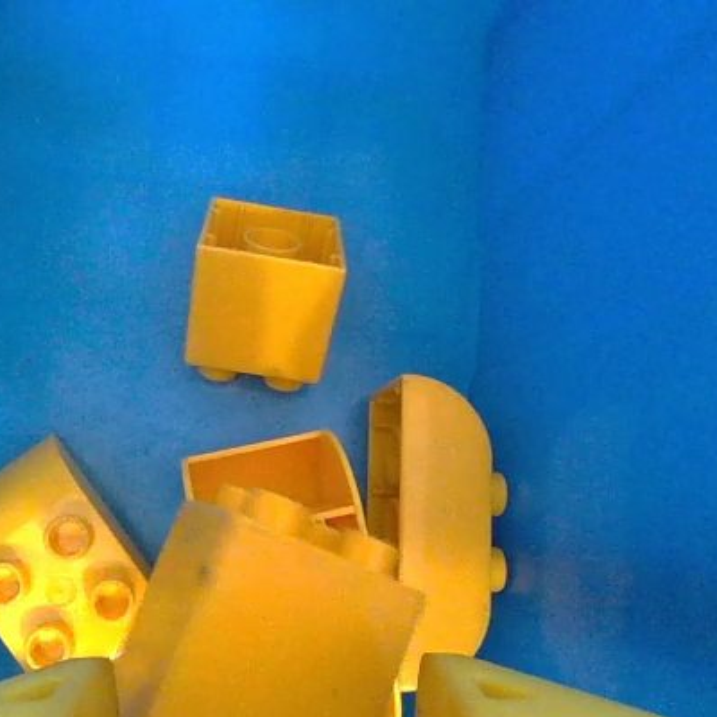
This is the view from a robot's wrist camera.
[request] Taking image rows numbered from the bottom, is the row of the yellow lego at [267, 264] minus the row of the yellow brick at [259, 664] negative or positive?
(A) positive
(B) negative
[reply] (A) positive
[request] If the yellow lego at [267, 264] were moved to exactly where the yellow brick at [259, 664] is, would it look bigger in the photo?
(A) no
(B) yes
[reply] (B) yes
